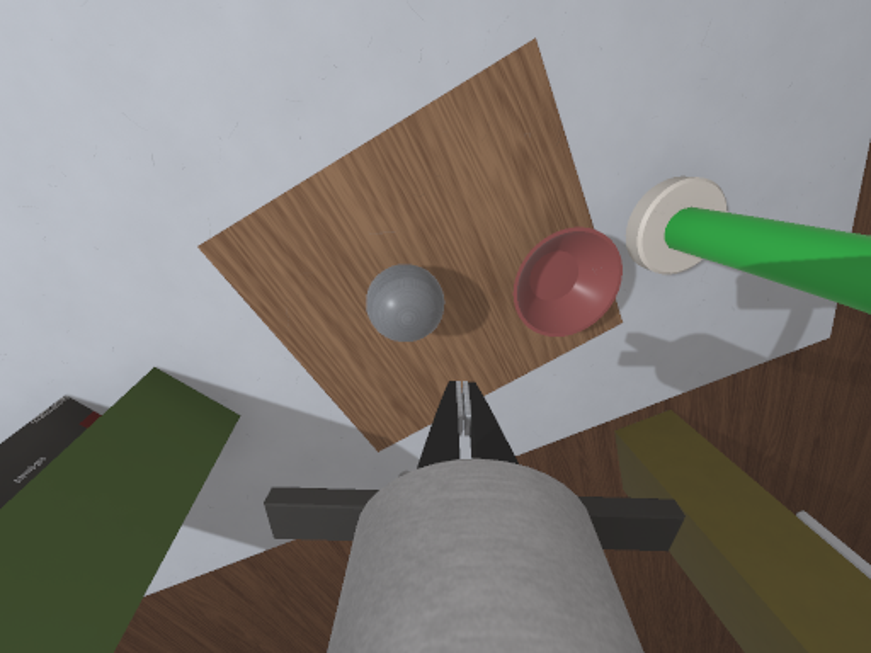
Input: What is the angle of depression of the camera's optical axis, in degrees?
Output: 64
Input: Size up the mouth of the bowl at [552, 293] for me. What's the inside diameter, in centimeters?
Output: 9.7
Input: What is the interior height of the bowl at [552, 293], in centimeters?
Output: 2.9
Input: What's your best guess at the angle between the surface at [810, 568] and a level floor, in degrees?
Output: 90
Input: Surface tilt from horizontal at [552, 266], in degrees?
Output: 0
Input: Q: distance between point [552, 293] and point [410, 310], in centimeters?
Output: 15.9
